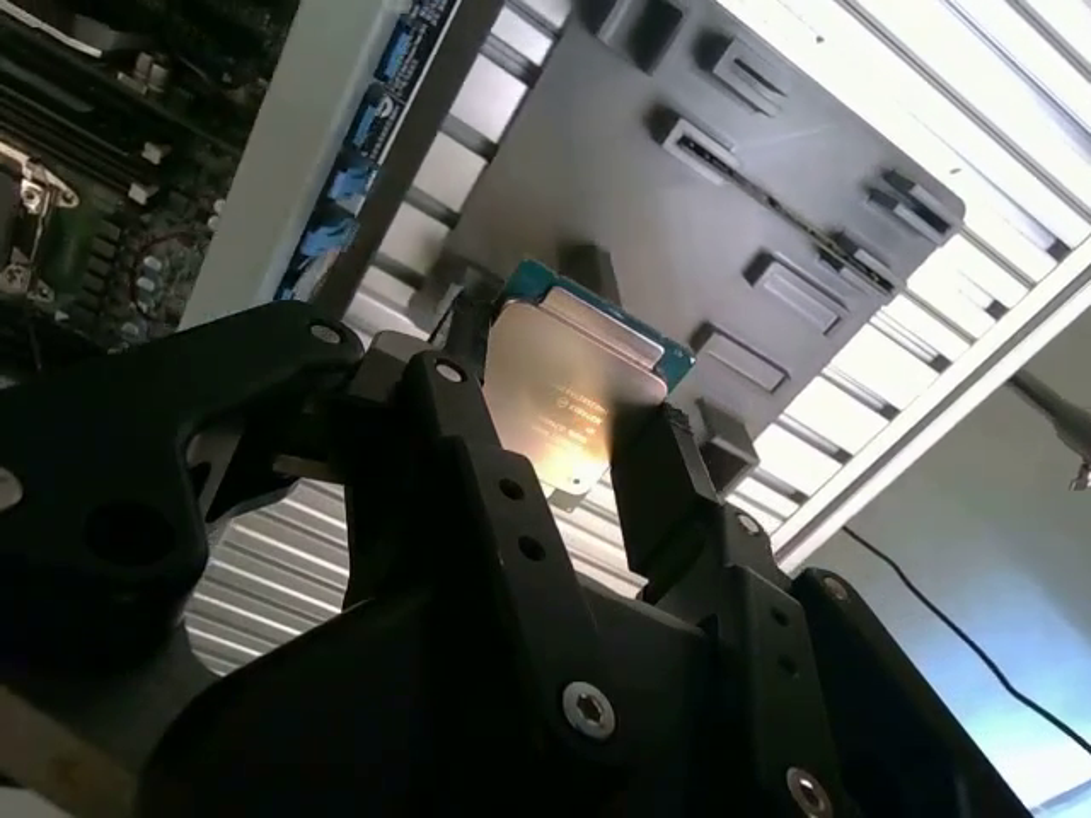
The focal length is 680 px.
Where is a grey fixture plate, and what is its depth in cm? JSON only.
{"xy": [706, 256], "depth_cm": 35.1}
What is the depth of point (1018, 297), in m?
0.372
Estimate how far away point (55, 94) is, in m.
0.290
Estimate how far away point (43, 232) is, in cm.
32.3
